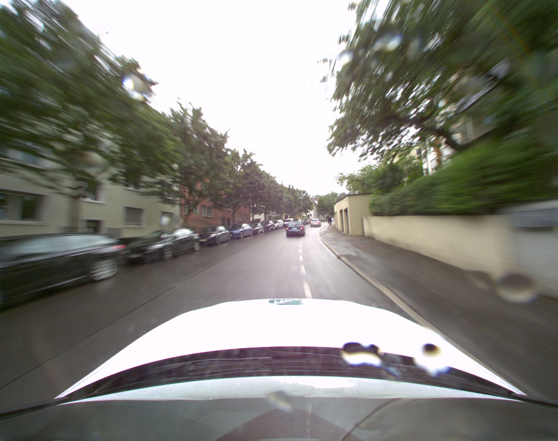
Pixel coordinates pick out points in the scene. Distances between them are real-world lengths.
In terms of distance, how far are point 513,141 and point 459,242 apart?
2.42 metres

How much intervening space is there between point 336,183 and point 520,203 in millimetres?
21491

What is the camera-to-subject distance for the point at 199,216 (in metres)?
24.7

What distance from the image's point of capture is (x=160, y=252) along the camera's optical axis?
8.91 meters

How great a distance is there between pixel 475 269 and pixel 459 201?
1.62m

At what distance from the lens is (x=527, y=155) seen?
3.94m

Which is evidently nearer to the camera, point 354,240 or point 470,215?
point 470,215

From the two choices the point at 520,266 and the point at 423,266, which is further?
the point at 423,266

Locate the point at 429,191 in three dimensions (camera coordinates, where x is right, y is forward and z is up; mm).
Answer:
(4248, 6036, 782)

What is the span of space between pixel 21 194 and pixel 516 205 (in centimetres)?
1780

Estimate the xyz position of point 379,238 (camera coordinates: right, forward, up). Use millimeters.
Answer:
(5387, 11620, -1048)

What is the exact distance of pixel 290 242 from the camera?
14.4 meters

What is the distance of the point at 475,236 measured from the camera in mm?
4790

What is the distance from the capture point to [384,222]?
10.7 meters

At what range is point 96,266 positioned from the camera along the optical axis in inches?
237

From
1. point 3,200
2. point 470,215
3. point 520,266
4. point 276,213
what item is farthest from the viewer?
point 276,213

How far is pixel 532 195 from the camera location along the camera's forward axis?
390 centimetres

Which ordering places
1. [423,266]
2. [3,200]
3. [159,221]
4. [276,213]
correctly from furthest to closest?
[276,213], [159,221], [3,200], [423,266]

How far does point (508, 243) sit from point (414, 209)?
10.3ft

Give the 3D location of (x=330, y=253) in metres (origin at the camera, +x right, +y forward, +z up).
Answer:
(2.19, 9.53, -1.53)

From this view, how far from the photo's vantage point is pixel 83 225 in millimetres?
12327

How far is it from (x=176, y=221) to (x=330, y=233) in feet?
50.5

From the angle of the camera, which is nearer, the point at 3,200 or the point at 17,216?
the point at 17,216
